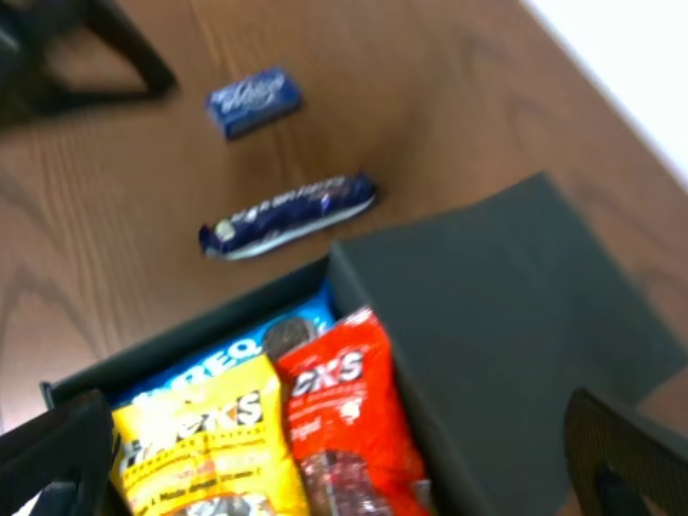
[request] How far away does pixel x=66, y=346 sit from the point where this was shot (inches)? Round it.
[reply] ~13 in
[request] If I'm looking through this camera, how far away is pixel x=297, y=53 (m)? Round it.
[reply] ~0.46 m
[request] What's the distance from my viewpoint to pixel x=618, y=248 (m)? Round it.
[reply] ~0.42 m
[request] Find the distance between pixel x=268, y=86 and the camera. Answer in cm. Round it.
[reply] ~41 cm
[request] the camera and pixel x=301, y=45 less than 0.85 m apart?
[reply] yes
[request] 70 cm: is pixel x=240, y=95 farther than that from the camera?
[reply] no
